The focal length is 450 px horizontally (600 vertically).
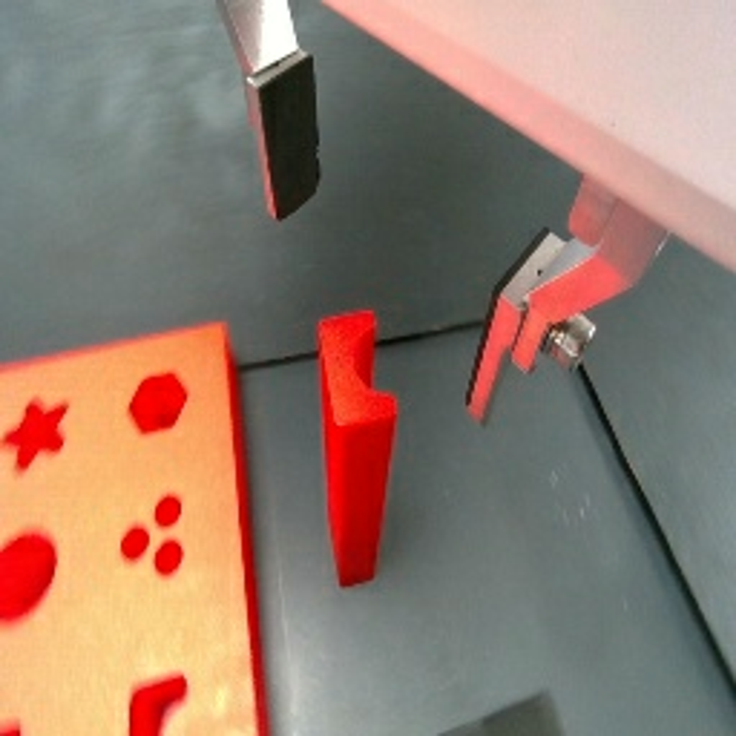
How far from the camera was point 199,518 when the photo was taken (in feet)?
0.802

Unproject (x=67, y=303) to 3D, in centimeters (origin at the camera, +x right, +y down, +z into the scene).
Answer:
(-20.6, -3.4, 31.4)

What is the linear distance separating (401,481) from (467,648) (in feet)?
0.291

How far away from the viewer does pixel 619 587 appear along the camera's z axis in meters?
0.285

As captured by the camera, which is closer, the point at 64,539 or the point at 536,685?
the point at 64,539

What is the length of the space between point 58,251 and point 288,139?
25.3 cm

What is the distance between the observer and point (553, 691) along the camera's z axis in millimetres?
257

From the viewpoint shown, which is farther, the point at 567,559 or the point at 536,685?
the point at 567,559

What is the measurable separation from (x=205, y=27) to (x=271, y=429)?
212mm

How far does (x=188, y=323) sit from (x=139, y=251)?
0.050 meters

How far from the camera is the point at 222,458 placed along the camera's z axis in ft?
0.857

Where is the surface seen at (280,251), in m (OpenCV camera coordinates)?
(-0.059, -0.065, 0.333)

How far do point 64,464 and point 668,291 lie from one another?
1.342 ft

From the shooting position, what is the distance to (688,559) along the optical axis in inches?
11.00

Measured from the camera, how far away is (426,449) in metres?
0.325

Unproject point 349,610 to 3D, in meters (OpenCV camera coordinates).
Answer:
(-0.006, 0.112, 0.274)

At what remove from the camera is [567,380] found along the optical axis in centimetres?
35.7

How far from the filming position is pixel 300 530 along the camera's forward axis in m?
0.295

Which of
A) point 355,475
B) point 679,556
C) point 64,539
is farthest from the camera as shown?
point 679,556

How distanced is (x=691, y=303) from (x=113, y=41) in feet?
1.363

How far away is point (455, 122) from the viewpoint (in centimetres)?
33.9

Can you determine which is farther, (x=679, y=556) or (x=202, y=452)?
(x=679, y=556)

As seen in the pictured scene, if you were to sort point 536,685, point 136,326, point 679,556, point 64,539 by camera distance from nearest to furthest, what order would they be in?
1. point 64,539
2. point 536,685
3. point 679,556
4. point 136,326
